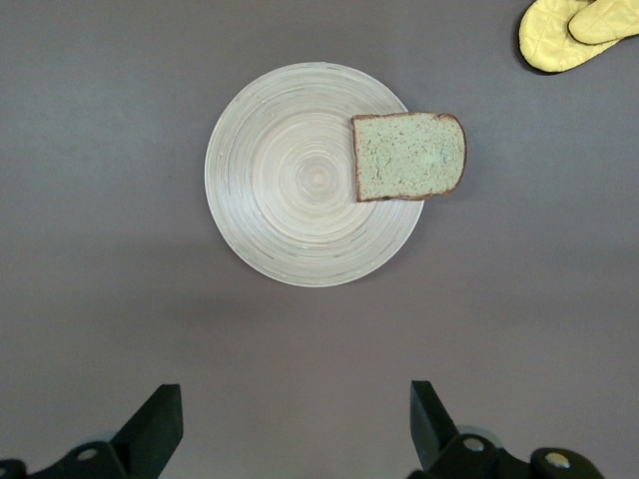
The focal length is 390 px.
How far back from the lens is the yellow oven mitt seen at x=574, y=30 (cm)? 49.0 centimetres
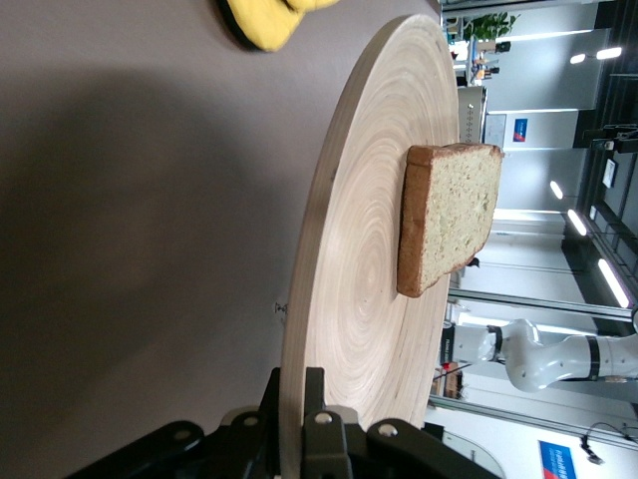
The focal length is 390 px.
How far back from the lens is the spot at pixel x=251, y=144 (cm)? 31.0 centimetres
